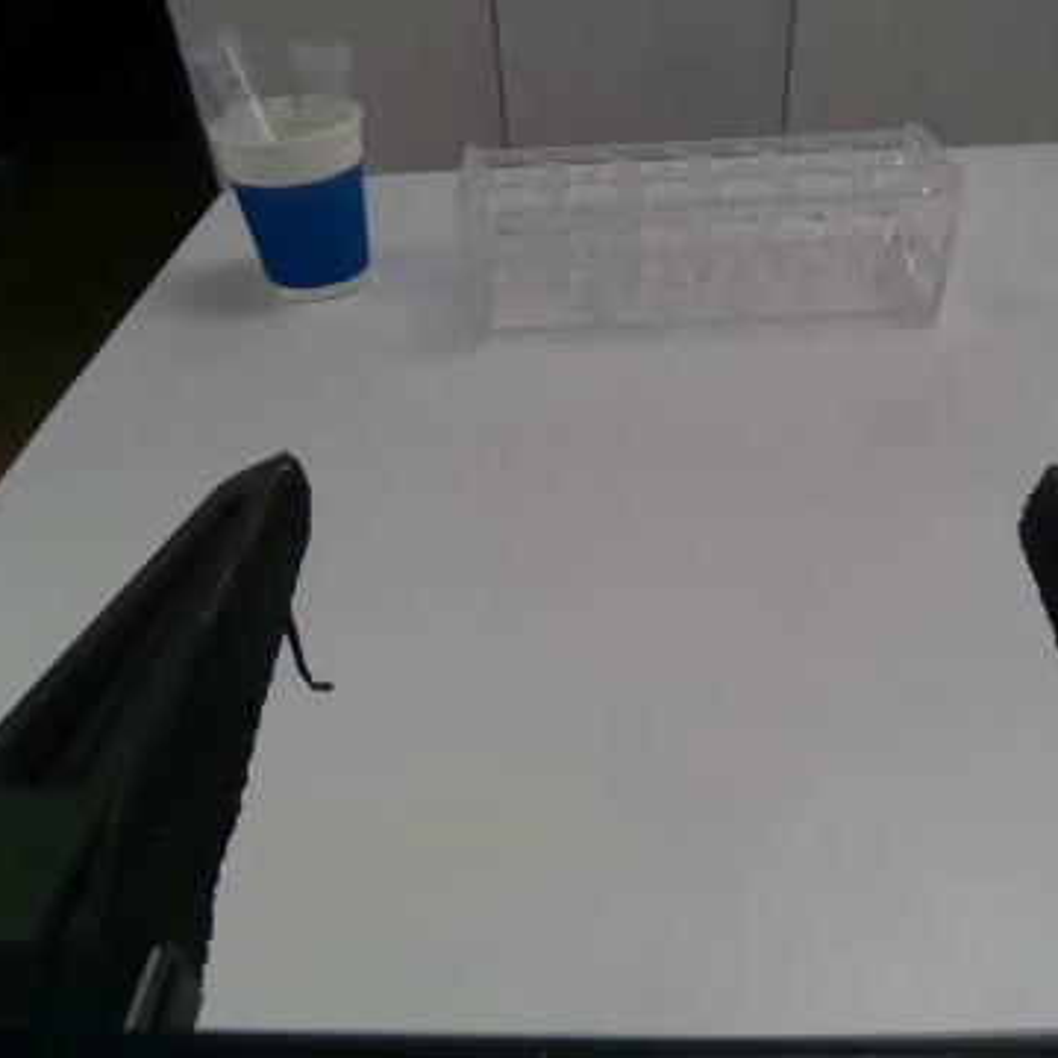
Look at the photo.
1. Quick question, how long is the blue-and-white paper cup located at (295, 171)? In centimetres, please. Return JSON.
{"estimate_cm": 10.7}
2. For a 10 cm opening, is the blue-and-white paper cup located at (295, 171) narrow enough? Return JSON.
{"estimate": true}
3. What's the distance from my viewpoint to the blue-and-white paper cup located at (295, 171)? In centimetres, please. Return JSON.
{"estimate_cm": 48.0}
